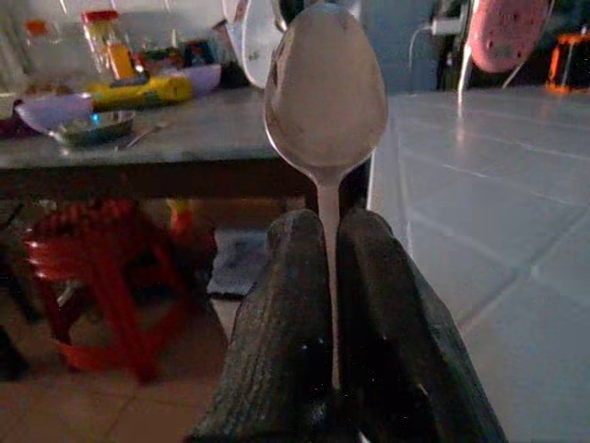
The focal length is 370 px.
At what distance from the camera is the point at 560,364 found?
152mm

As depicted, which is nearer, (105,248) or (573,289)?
(573,289)

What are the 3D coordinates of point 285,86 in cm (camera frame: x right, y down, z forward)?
(-0.3, -4.1, 11.9)

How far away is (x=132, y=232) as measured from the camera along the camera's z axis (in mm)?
965

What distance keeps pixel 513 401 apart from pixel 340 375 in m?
0.11

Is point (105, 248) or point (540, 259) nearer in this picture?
point (540, 259)

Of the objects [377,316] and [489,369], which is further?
[489,369]

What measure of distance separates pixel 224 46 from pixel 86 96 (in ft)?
1.44

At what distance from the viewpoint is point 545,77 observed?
0.68 metres

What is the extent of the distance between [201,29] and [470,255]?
112.3 centimetres

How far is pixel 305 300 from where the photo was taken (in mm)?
62

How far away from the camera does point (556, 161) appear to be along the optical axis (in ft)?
1.14

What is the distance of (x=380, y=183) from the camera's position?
1.126ft

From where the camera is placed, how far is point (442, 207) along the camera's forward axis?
28.8 cm

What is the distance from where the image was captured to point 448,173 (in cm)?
34.7

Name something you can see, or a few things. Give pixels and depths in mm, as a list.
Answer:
- metal spoon (324,89): 119 mm

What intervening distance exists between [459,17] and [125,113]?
0.71 m

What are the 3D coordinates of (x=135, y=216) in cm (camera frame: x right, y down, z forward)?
(-42.1, 0.2, 98.2)
